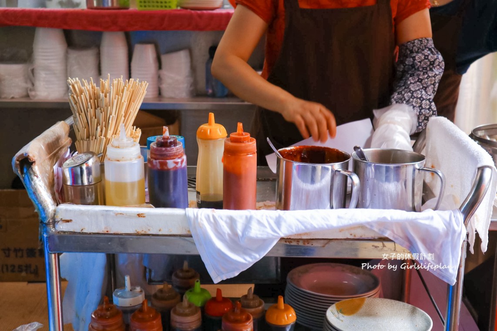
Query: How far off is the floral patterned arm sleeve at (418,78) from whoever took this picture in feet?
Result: 6.9
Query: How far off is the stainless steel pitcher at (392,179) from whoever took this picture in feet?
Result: 5.2
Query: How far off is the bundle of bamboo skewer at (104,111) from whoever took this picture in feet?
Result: 5.8
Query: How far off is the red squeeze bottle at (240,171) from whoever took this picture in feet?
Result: 5.3
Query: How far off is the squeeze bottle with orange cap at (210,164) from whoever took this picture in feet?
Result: 5.6
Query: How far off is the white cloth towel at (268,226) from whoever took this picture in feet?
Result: 5.0
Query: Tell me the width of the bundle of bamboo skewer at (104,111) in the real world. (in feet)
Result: 0.7
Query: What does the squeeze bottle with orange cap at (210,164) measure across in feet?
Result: 0.2
